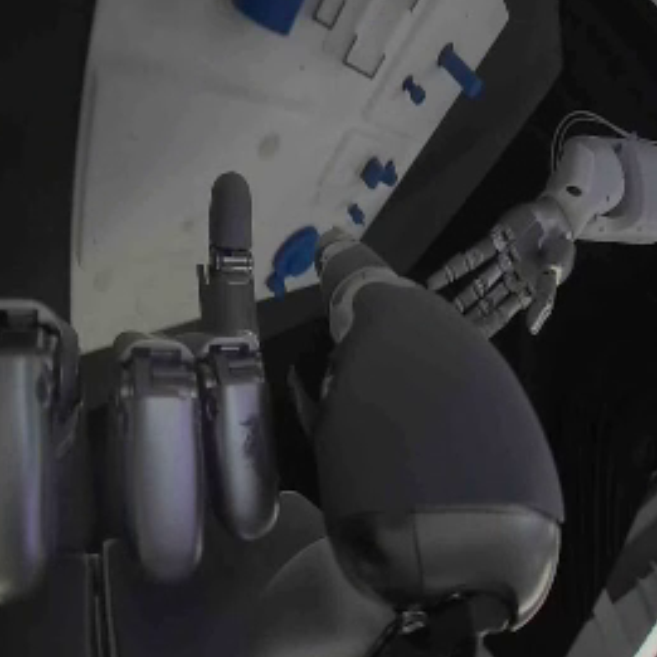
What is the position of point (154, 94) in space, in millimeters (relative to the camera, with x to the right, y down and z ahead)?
(-84, -94, 137)

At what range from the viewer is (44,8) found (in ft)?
0.26

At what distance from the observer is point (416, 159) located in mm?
421

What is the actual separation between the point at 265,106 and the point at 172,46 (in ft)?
0.23

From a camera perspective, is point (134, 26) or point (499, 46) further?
point (499, 46)

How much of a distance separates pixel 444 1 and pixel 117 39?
9.95 inches

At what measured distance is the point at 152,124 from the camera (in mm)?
147

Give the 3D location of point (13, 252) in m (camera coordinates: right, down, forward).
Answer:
(-0.191, -0.035, 0.145)

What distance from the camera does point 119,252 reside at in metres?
0.19

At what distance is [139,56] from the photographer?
4.82 inches

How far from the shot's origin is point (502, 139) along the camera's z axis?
62.1 cm

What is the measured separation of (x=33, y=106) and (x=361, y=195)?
33.3 cm

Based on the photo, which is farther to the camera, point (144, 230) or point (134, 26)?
point (144, 230)

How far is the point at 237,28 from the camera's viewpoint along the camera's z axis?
148mm

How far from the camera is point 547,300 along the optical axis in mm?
313

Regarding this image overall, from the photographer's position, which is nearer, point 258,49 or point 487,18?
point 258,49

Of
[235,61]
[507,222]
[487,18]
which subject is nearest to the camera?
[235,61]

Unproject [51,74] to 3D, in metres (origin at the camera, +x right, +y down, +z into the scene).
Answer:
(-0.122, -0.092, 0.100)

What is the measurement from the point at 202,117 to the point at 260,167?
0.07 meters

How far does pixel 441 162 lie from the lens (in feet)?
1.60

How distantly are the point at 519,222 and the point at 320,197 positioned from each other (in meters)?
0.25

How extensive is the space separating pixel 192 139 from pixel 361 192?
0.785 ft

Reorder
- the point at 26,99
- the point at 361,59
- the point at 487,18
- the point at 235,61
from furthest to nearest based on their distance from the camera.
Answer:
the point at 487,18 → the point at 361,59 → the point at 235,61 → the point at 26,99
